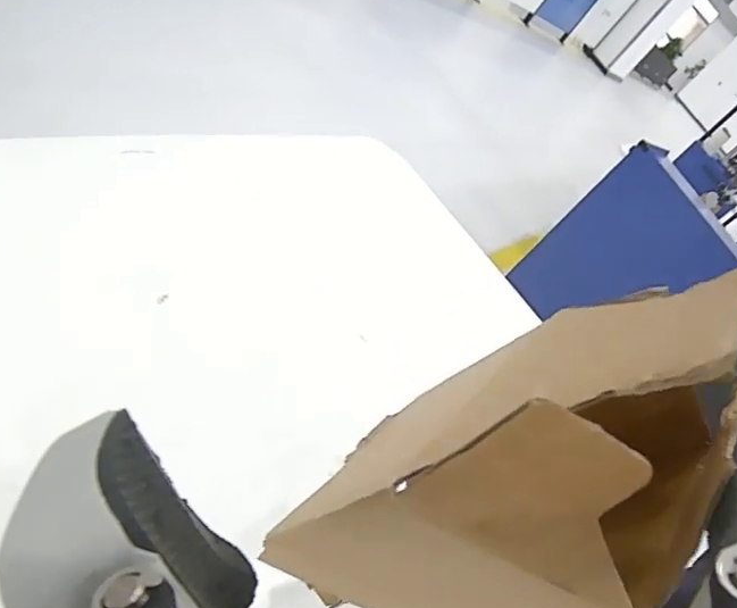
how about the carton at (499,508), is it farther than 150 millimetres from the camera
No
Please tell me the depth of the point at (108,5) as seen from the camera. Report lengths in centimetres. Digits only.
188.0
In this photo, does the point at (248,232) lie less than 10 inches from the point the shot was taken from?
No
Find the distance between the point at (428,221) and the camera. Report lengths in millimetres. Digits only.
692
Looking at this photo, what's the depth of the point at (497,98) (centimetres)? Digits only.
377.0
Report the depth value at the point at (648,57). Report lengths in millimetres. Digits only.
6380
